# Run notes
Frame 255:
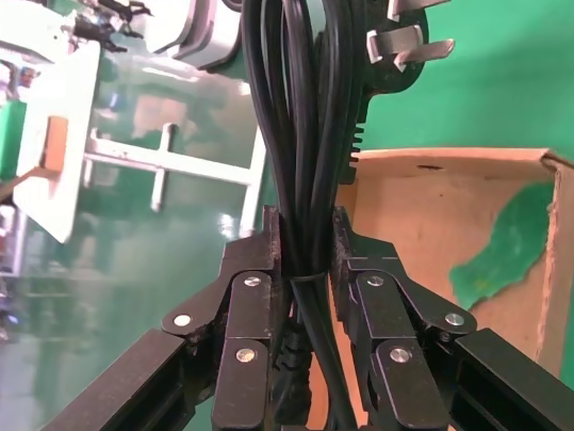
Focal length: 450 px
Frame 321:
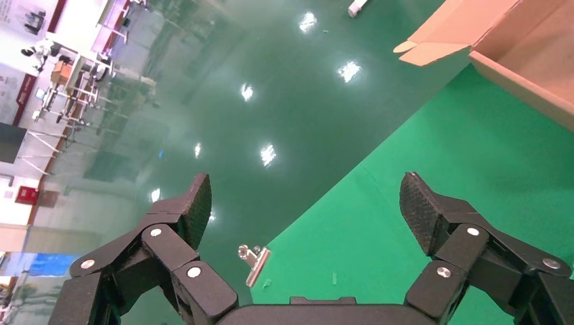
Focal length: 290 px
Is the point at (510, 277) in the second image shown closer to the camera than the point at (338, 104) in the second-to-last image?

Yes

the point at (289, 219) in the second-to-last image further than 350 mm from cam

No

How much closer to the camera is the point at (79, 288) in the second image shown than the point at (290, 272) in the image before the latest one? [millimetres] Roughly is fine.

70 mm

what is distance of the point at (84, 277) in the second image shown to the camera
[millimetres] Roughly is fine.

83 mm

